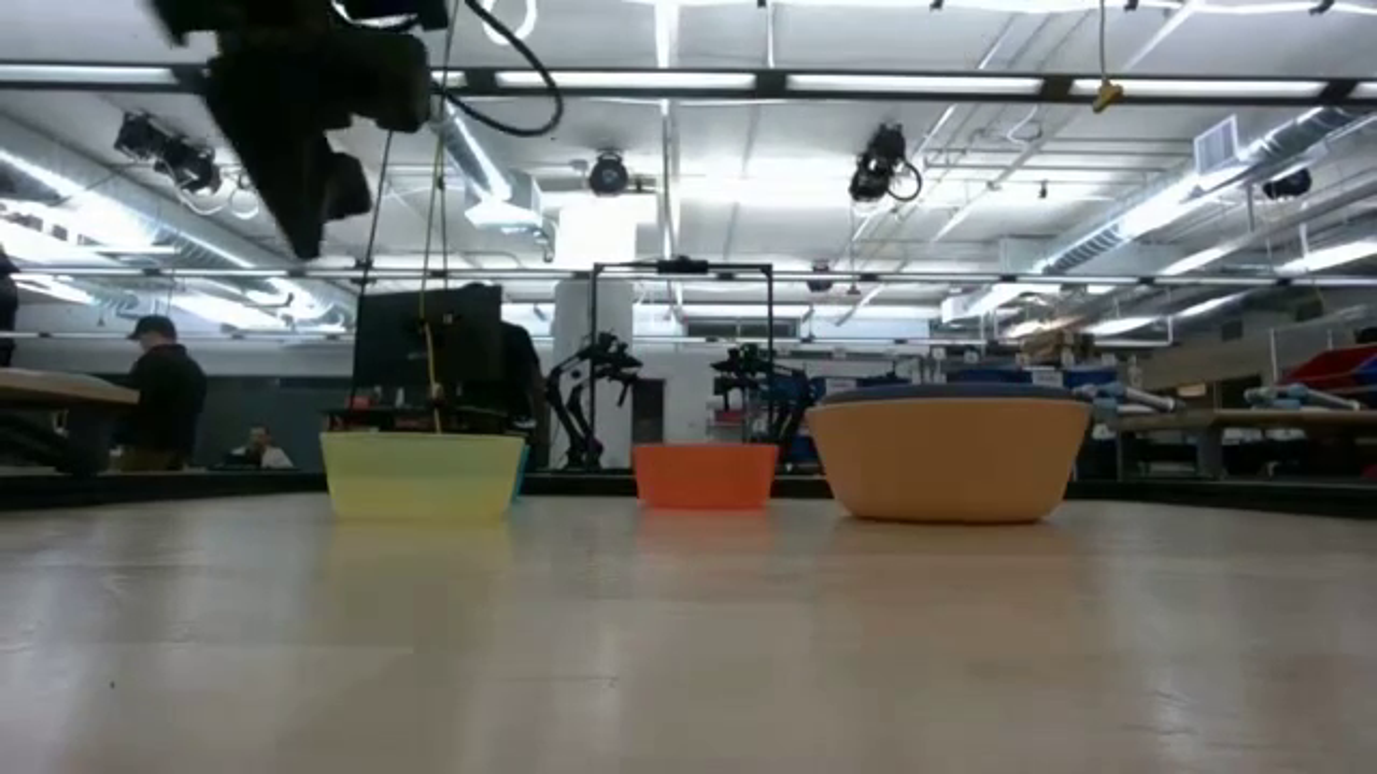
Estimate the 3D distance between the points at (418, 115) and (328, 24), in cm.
6.4
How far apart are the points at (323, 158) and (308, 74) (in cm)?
7.1
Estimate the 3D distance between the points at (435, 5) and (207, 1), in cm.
15.6
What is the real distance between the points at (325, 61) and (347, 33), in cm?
2.5
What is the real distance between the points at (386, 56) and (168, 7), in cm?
10.3
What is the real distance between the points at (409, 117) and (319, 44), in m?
0.061
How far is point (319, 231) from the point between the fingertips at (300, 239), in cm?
2.1
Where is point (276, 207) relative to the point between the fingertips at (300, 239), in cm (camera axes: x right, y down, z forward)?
-0.2, -1.3, -1.8
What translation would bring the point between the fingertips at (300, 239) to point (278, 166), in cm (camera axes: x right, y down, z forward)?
-0.2, -3.4, -1.6
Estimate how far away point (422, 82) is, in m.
0.417
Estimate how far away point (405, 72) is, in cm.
39.9
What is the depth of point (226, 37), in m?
0.384
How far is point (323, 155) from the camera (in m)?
0.424
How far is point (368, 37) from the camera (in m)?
0.400
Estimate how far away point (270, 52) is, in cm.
35.4
